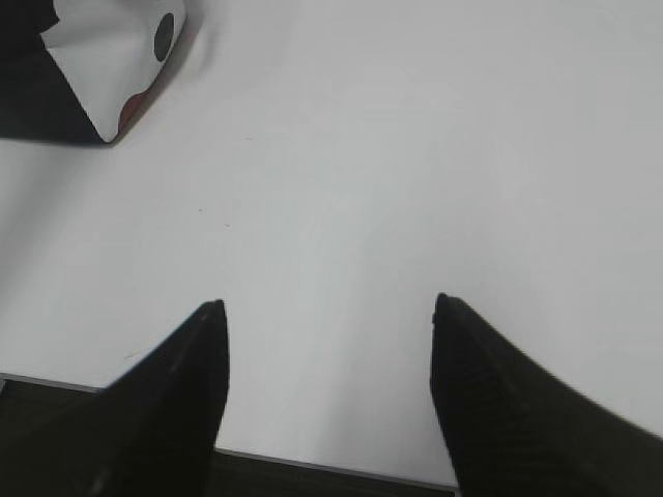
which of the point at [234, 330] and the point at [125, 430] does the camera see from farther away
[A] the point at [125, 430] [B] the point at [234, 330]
B

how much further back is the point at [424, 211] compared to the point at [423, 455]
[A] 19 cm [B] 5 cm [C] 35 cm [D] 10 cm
D

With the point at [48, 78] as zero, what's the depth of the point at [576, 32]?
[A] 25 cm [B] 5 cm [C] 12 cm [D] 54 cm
C

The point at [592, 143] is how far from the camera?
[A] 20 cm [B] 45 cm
B

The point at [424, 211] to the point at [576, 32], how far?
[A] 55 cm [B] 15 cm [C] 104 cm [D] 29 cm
D

